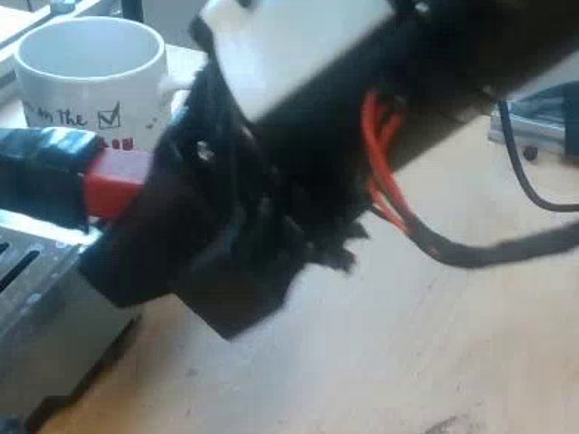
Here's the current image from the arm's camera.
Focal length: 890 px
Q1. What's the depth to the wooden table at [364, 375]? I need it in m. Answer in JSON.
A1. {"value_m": 0.438}

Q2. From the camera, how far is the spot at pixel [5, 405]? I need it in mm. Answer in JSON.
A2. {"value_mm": 371}

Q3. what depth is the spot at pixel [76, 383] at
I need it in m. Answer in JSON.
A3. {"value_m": 0.408}

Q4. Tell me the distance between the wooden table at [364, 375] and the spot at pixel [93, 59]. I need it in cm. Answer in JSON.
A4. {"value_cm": 25.5}

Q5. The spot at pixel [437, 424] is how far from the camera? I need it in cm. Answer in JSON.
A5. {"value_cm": 41.2}

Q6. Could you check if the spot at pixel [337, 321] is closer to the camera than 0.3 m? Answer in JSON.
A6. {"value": false}

